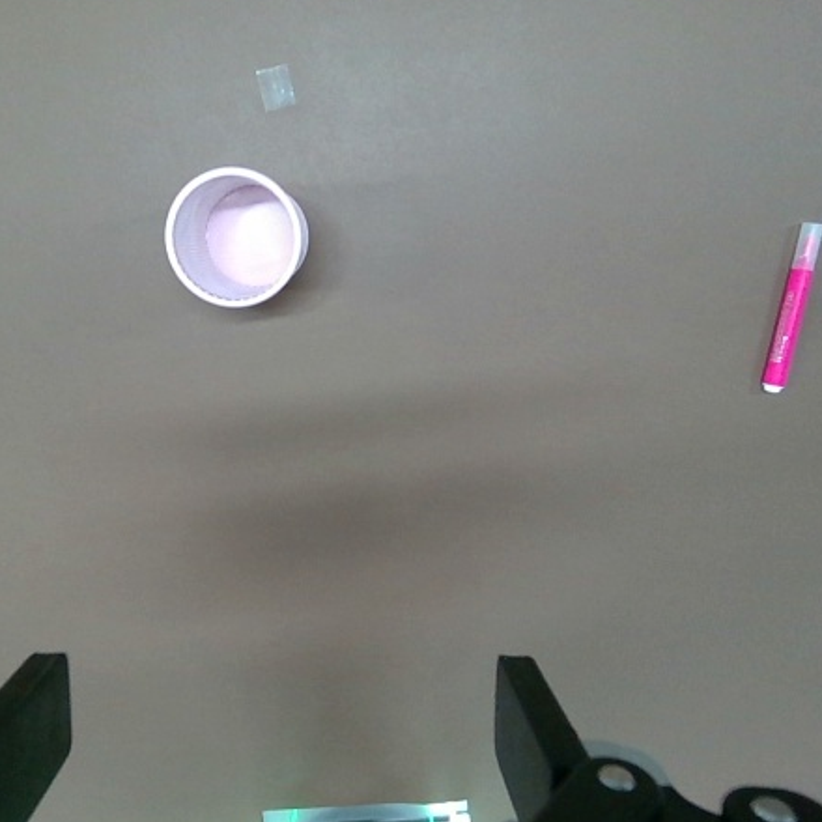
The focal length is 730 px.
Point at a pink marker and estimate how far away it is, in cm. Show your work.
Location: (800, 277)
Endpoints: (772, 390), (814, 224)
Apparent size = √((814 − 772)² + (390 − 224)²) = 171 px
Physical size ≈ 12.9 cm
Distance from the camera = focal length × physical size / apparent size = 730 × 12.9 / 171 = 55.1 cm
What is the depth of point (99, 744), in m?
0.671
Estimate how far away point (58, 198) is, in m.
0.567
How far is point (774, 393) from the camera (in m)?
0.570
